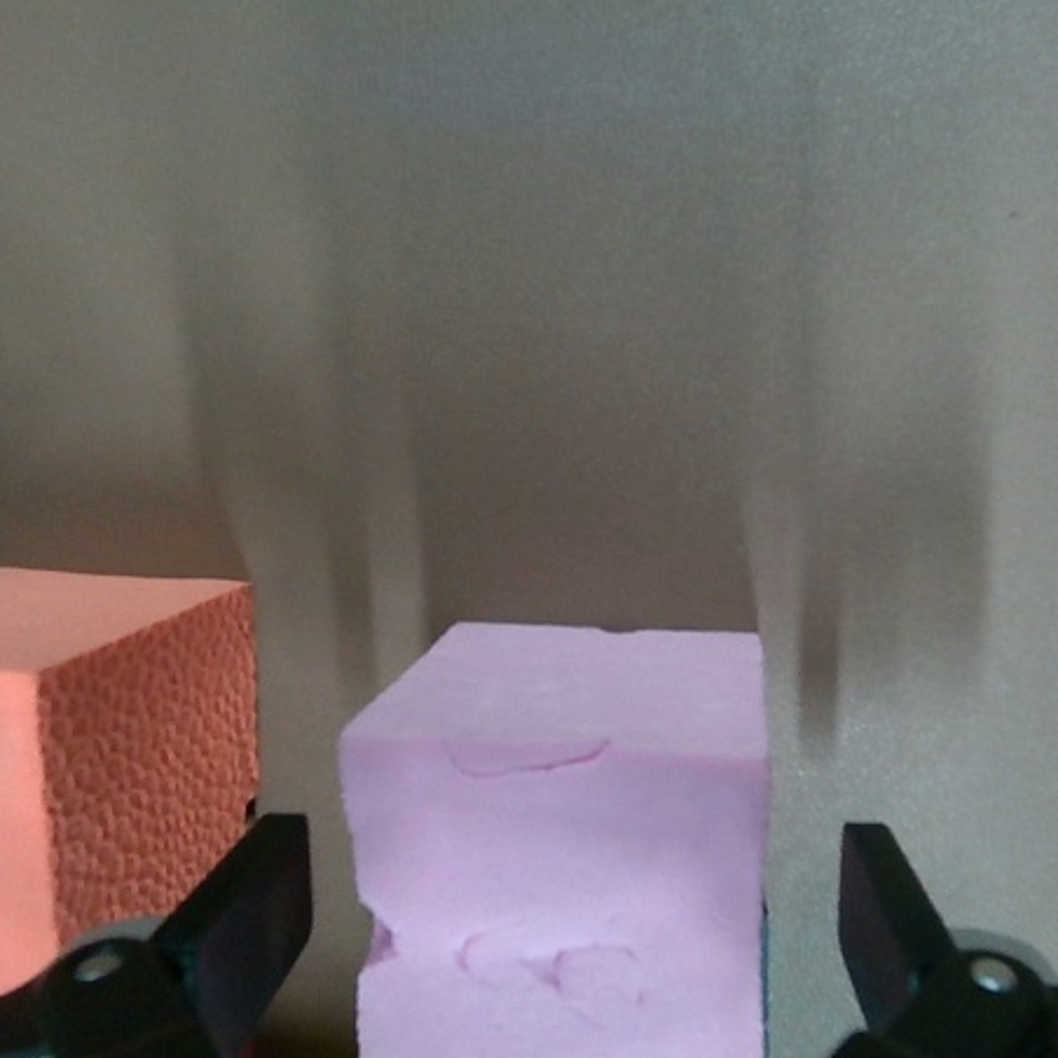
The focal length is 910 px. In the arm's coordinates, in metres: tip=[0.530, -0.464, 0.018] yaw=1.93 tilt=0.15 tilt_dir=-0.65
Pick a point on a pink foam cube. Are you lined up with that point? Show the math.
Pink foam cube: pixel (565, 874)
Spot straight below the gripper: (577, 870)
Gap right in the image ≈ 0.006 m
Gap up in the image ≈ 0.020 m
Image right, in the arm's axes = (cos(yaw), sin(yaw)) = (cos(1.93), sin(1.93)) = (-0.352, 0.936)
Image up, in the arm's axes = (-sin(yaw), cos(yaw)) = (-0.936, -0.352)
Move = gap right × image right + gap up × image up = 0.006 × (-0.352, 0.936) + 0.020 × (-0.936, -0.352) = (-0.021, -0.001) m
New position = tip + move = (0.530, -0.464) + (-0.021, -0.001) = (0.509, -0.465) m
Distance to move = √((-0.021)² + (-0.001)²) = 0.021 m
Lined up (within 0.02 m)? 0.021 ≥ 0.02, so no
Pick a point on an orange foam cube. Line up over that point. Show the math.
Orange foam cube: pixel (62, 764)
Spot straight below the gripper: (577, 870)
Gap right in the image ≈ -0.075 m
Gap up in the image ≈ 0.030 m
Image right, in the arm's axes = (cos(yaw), sin(yaw)) = (cos(1.93), sin(1.93)) = (-0.352, 0.936)
Image up, in the arm's axes = (-sin(yaw), cos(yaw)) = (-0.936, -0.352)
Move = gap right × image right + gap up × image up = -0.075 × (-0.352, 0.936) + 0.030 × (-0.936, -0.352) = (-0.002, -0.081) m
New position = tip + move = (0.530, -0.464) + (-0.002, -0.081) = (0.528, -0.545) m
Distance to move = √((-0.002)² + (-0.081)²) = 0.081 m
Lined up before the move (within 0.02 m)? 0.081 ≥ 0.02, so no
